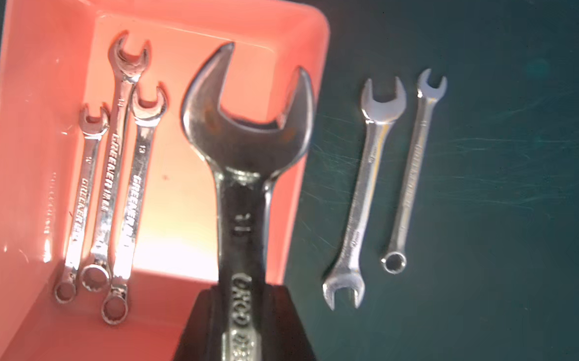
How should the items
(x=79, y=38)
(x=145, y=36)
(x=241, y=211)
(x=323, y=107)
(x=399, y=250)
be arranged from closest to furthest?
(x=241, y=211), (x=79, y=38), (x=145, y=36), (x=323, y=107), (x=399, y=250)

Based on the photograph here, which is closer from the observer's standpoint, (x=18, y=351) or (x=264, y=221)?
(x=264, y=221)

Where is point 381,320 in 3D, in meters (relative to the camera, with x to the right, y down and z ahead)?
(0.069, 0.101, 0.300)

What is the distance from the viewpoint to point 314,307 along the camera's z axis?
0.28m

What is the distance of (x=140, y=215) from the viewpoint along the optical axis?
0.778 ft

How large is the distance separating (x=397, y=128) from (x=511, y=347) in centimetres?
19.7

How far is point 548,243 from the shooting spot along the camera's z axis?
320mm

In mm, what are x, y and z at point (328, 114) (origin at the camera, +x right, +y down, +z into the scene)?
(27, -48, 257)

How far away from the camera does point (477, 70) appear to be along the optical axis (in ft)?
0.91

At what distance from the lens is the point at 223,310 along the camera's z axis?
8.8 centimetres

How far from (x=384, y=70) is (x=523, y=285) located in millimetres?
200

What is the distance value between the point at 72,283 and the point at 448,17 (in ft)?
1.11

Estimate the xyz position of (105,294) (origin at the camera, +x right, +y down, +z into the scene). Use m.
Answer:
(-0.141, 0.081, 0.242)

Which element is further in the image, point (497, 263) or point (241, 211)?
point (497, 263)

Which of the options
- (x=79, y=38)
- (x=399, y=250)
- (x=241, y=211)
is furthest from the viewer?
(x=399, y=250)

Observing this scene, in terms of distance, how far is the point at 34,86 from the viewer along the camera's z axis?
5.88 inches

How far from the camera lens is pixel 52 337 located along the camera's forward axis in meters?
0.21

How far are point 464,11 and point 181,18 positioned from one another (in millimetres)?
214

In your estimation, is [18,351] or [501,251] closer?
[18,351]

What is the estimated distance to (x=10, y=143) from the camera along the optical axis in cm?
14.2

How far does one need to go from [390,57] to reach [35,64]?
23.9 centimetres

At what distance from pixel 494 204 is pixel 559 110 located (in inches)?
3.32

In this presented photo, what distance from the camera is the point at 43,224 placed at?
0.634 ft
